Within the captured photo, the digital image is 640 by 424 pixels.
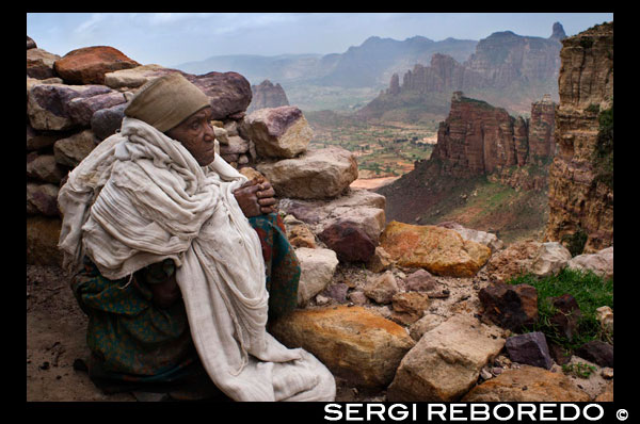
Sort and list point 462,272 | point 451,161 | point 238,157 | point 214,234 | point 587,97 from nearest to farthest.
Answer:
point 214,234
point 462,272
point 238,157
point 587,97
point 451,161

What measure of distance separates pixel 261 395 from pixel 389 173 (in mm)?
51417

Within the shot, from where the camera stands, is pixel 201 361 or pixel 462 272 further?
pixel 462 272

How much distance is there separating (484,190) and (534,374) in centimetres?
4486

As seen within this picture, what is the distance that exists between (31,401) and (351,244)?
2.05 meters

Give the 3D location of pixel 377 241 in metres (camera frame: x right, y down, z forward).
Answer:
(0.42, 0.22, 3.52)

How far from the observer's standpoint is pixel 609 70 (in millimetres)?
23141

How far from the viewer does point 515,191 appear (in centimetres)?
4122

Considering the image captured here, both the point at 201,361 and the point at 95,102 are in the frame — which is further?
the point at 95,102

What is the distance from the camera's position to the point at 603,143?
76.8ft

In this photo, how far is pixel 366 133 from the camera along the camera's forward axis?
70.8 m

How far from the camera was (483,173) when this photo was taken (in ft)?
156

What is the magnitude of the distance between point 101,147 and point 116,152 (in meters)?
0.32

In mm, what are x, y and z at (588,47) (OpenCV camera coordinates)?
(13268, -8151, 23625)

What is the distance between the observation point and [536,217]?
3512 cm

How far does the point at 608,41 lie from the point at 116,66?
25.5 meters

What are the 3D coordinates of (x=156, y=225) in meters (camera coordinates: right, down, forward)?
(-0.70, 0.06, 2.03)

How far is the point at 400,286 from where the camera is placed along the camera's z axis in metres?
3.26

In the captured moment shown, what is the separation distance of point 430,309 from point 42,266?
3.20 m

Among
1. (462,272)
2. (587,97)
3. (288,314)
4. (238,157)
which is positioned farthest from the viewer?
(587,97)

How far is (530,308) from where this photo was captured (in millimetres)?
2662

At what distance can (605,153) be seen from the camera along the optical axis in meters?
23.3

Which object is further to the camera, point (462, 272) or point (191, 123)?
point (462, 272)
